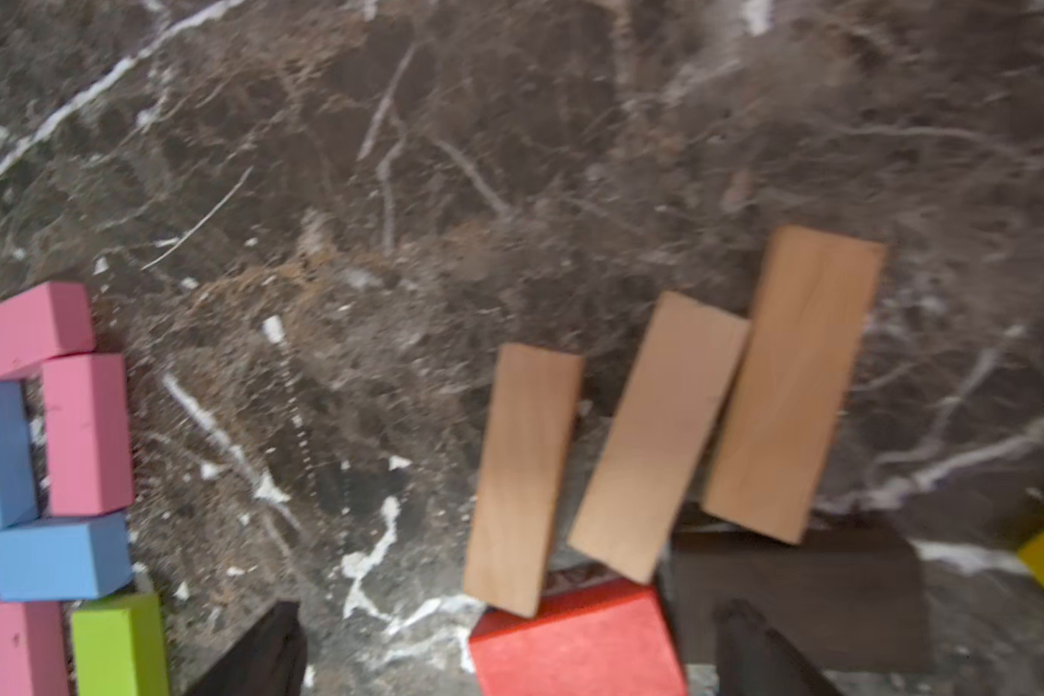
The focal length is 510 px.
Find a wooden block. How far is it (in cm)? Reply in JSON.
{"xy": [523, 476], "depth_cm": 15.3}
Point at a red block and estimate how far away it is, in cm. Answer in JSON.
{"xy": [573, 664], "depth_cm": 14.8}
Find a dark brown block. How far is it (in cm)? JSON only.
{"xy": [828, 603], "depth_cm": 12.9}
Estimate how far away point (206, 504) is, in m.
0.206
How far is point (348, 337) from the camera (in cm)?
18.6
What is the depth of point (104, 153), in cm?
22.1
